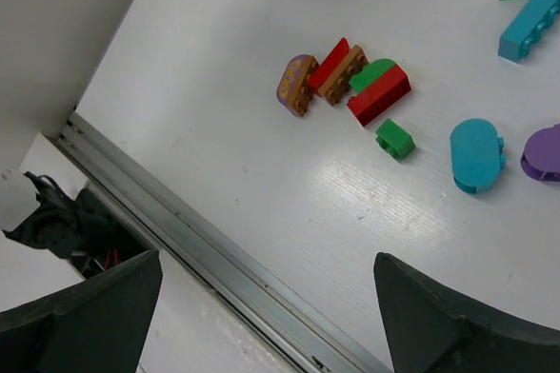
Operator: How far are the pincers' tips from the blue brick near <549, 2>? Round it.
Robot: 36 cm
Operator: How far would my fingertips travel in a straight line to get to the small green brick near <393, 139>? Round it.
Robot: 26 cm
